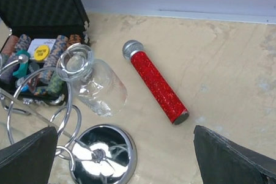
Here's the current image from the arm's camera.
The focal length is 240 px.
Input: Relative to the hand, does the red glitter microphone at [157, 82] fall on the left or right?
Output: Right, as far as I can tell.
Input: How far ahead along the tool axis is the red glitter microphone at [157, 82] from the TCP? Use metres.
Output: 0.271 metres along the approach axis.
